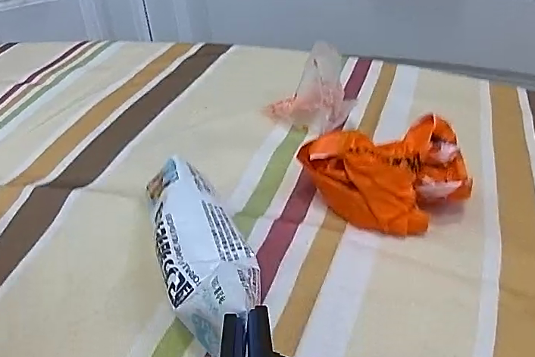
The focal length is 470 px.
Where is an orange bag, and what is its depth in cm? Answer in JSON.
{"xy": [370, 183], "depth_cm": 20.1}
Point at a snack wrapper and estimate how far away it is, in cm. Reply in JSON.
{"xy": [209, 265], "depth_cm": 15.5}
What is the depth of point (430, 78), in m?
0.328
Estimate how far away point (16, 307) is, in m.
0.200
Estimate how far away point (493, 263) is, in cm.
18.9
